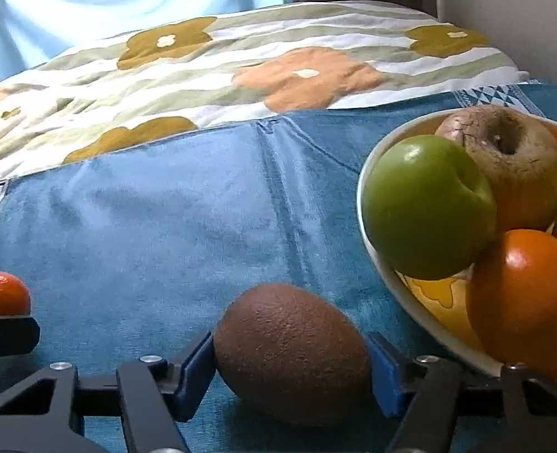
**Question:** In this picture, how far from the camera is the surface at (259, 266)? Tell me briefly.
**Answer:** It's roughly 21.4cm from the lens.

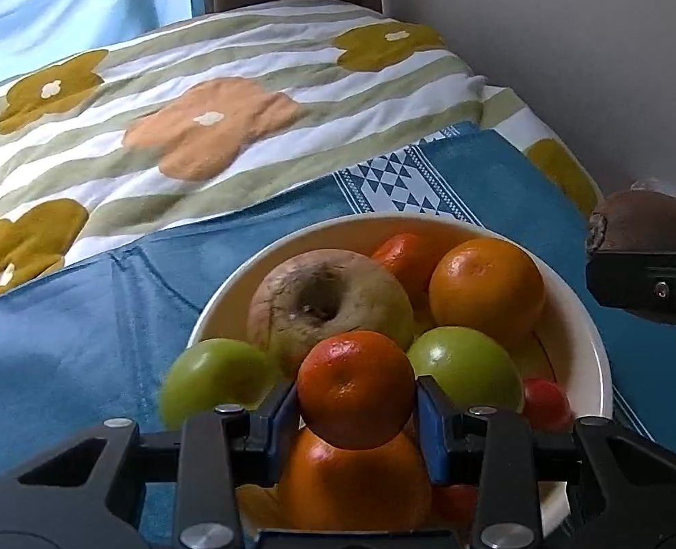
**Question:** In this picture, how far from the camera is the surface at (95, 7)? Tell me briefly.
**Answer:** It's roughly 122.9cm from the lens.

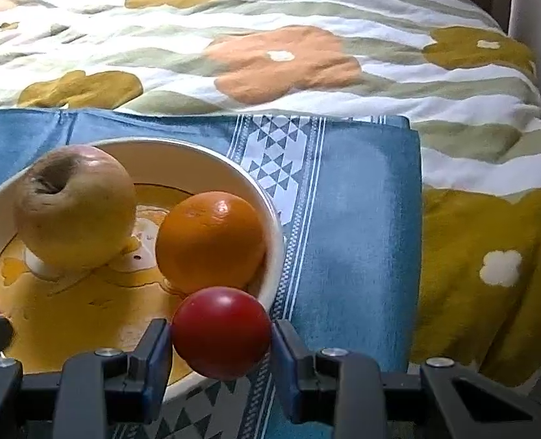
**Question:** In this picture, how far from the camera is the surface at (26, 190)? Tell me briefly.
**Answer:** It's roughly 24.7cm from the lens.

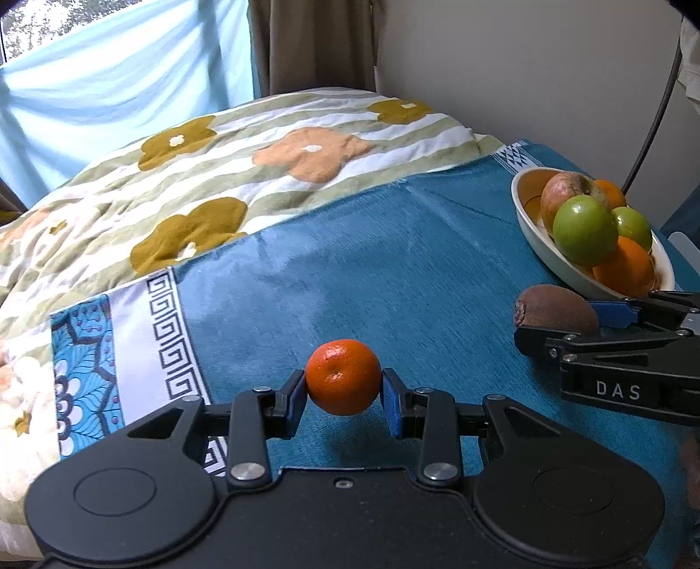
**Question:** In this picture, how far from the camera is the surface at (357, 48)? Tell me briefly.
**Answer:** It's roughly 113.2cm from the lens.

